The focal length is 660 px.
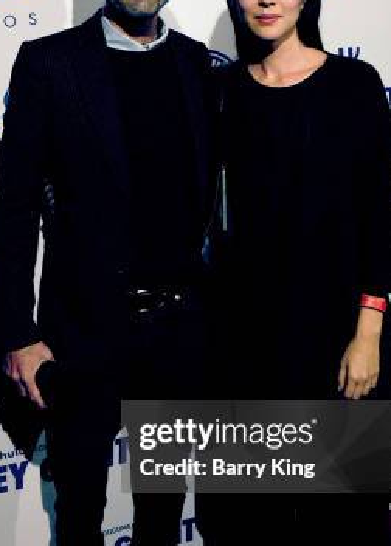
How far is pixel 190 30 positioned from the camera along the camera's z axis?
7.30 ft

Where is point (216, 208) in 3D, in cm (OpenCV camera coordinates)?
(6, -19, 196)

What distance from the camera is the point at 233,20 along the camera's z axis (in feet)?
6.89

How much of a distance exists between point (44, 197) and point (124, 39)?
50 centimetres

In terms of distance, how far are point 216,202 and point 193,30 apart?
0.67m

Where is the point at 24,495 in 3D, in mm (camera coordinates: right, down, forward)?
(-649, 842, 2446)

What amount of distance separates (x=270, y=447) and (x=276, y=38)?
1269mm

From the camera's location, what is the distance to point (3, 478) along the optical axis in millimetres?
2393

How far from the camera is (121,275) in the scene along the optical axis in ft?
6.08

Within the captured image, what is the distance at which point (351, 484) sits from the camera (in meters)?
2.18

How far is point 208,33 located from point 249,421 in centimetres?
130

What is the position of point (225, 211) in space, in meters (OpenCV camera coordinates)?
(0.09, -0.18, 1.93)

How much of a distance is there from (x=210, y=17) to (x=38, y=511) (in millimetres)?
1905

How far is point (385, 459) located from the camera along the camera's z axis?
89.3 inches

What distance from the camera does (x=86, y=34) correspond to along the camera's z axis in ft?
5.90

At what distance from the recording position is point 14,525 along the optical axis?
2.46 metres

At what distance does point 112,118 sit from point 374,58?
1.24m

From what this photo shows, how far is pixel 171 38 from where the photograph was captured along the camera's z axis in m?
1.92
